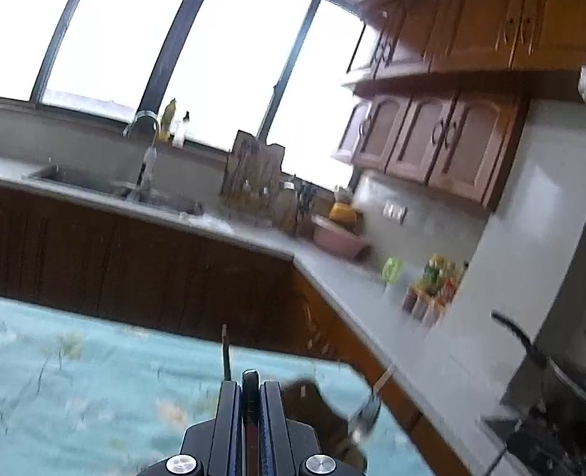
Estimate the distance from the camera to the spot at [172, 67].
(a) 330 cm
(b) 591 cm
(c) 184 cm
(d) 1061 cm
(c)
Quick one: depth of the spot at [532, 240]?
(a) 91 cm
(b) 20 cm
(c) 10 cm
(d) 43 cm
(a)
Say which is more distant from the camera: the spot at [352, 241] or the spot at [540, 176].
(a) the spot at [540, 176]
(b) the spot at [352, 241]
(b)
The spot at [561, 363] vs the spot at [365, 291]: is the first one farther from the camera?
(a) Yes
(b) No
(b)
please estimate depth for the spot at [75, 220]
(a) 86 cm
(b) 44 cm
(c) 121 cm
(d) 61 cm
(c)
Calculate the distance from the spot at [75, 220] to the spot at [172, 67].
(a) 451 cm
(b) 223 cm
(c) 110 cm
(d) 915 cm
(c)
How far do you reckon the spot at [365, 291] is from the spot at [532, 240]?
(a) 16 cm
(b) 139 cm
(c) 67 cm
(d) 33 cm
(c)
